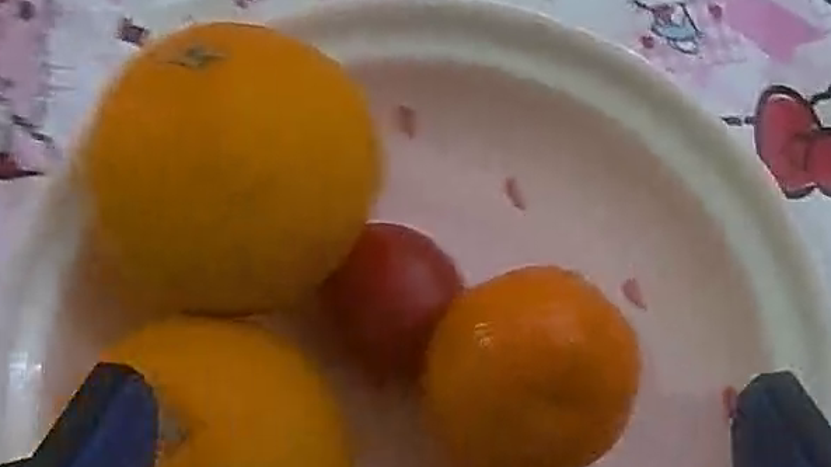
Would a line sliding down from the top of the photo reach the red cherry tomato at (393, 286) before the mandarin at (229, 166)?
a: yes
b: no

b

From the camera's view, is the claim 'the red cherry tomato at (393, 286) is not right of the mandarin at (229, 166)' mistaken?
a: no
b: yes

b

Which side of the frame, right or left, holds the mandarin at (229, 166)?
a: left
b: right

a

